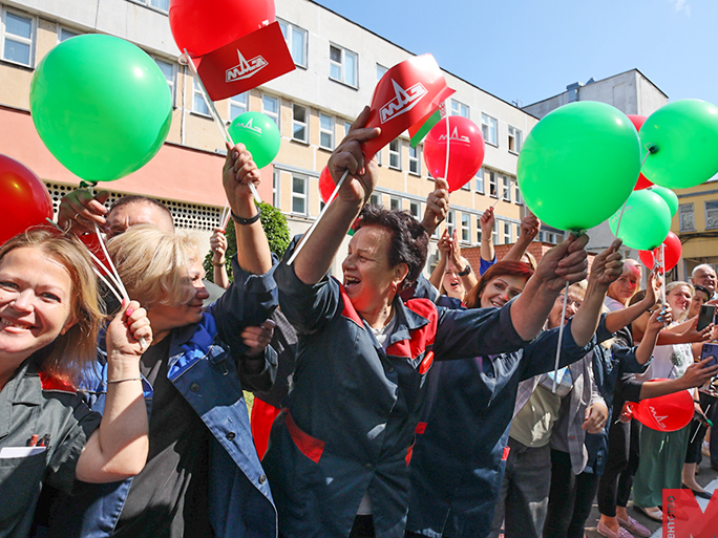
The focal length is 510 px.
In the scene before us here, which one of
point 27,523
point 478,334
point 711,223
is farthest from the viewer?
point 711,223

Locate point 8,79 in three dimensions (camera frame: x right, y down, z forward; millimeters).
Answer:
(-8005, -4345, 11463)

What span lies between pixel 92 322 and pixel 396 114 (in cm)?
115

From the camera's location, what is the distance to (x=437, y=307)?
7.69 ft

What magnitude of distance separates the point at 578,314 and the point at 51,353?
78.7 inches

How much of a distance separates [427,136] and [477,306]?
1.22 meters

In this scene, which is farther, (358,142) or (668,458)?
(668,458)

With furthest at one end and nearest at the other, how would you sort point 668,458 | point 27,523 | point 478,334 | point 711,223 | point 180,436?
point 711,223
point 668,458
point 478,334
point 180,436
point 27,523

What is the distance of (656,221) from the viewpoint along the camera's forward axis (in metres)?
3.21

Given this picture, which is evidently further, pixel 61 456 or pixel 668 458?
pixel 668 458

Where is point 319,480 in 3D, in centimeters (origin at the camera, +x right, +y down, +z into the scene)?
(-14, 73, 174)

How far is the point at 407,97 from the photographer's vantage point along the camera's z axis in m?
1.57

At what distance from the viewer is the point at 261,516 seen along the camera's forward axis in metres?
1.67

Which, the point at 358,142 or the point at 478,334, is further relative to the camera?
the point at 478,334

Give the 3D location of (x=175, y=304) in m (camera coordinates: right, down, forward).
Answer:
(-0.64, 0.12, 1.76)

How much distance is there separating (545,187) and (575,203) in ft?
0.41

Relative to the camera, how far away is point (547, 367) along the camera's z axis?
8.20 ft

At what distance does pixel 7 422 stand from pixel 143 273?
23.7 inches

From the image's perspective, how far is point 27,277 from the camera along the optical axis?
1.44 meters

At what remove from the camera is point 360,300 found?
1.95 m

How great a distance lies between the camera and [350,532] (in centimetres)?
173

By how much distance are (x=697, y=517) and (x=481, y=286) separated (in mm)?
3141

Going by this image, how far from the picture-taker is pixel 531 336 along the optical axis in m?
2.02
